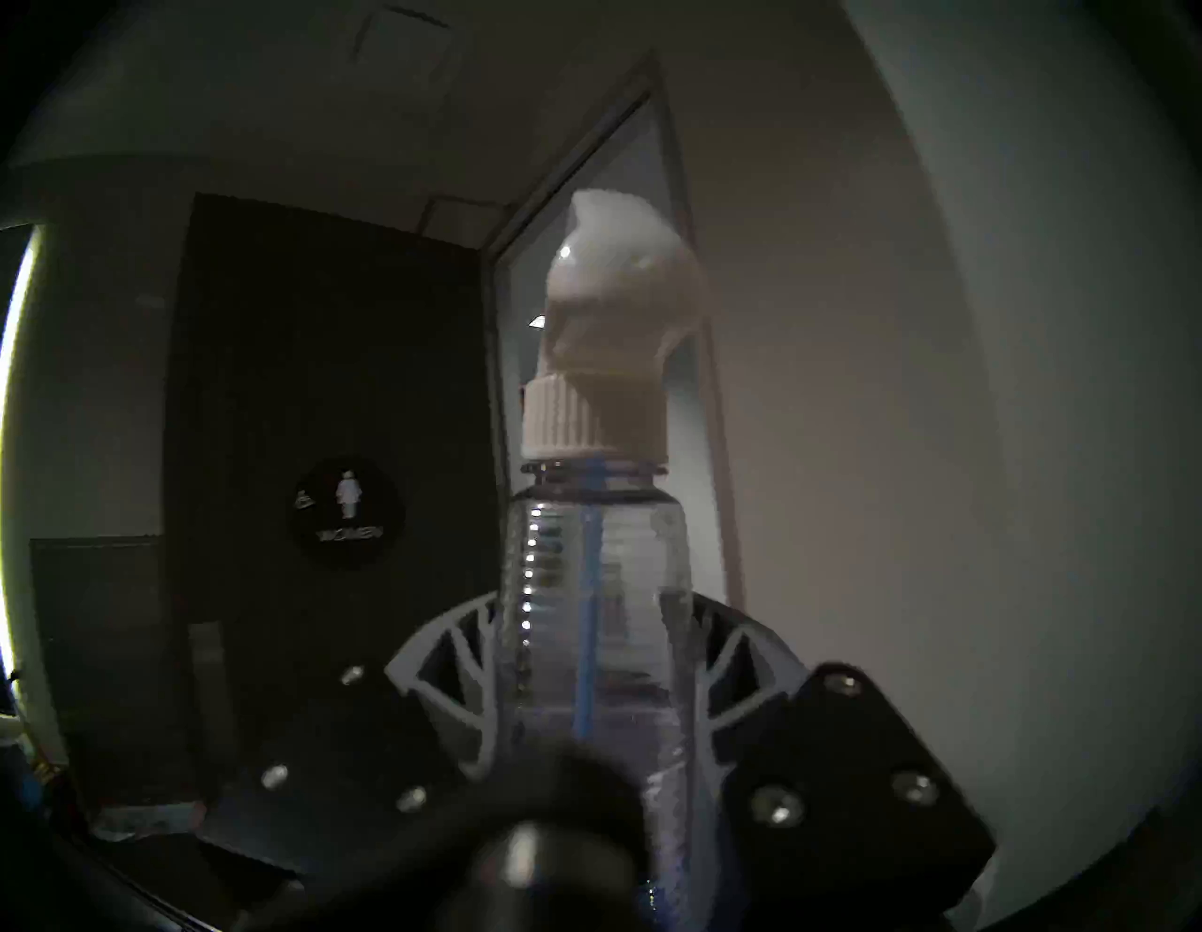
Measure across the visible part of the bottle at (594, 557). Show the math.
Actual span ≈ 4.0 cm
Opposite edges: (504, 554), (688, 562)
Span in the image = √((688 − 504)² + (562 − 554)²) = 184 px
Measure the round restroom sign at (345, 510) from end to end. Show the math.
Actual span ≈ 28.4 cm
Opposite edges: (305, 551), (383, 473)
Span in the image = √((383 − 305)² + (551 − 473)²) = 110 px
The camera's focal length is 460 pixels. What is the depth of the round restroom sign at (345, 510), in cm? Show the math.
Depth = focal length × actual span / span in the image = 460 × 28.4 / 110 = 118.8 cm
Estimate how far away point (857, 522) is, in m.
0.606
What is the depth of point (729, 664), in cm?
9.0
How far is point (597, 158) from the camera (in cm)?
114.2
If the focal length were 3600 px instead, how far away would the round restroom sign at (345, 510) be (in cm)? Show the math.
Depth = focal length × actual span / span in the image = 3600 × 28.4 / 110 = 929.5 cm
